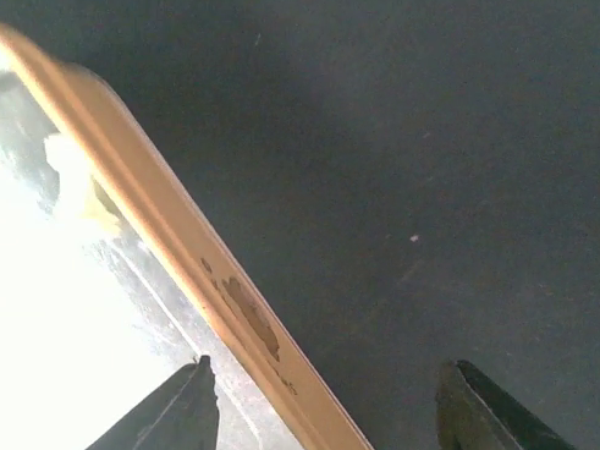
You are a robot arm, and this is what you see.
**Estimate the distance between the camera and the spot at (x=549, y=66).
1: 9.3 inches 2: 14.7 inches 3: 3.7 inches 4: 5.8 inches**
4

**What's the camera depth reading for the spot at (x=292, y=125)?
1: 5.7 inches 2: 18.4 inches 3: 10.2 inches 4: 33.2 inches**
1

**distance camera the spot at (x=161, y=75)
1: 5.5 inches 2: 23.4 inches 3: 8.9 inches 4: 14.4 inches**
1

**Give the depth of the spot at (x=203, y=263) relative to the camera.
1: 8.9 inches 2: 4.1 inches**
2

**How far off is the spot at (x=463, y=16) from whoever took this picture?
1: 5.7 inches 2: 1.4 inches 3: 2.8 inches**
1

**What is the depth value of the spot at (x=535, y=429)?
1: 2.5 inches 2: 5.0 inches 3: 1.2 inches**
1

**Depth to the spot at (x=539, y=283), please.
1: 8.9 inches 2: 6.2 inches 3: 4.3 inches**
2

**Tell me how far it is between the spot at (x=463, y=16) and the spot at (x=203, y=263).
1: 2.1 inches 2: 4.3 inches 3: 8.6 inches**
2

